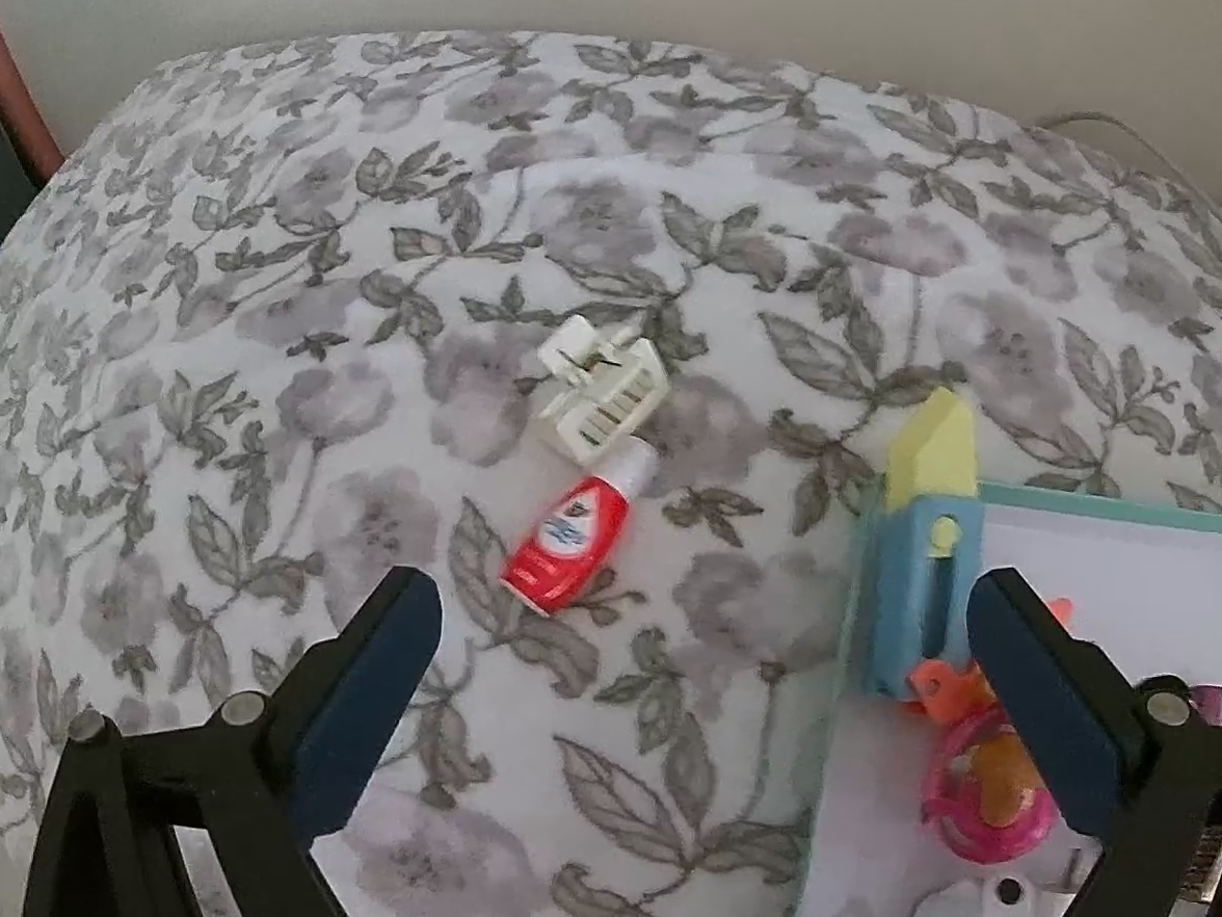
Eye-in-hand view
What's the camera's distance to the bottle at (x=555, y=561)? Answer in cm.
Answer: 21.5 centimetres
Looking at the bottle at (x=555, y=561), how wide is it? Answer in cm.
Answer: 2.5 centimetres
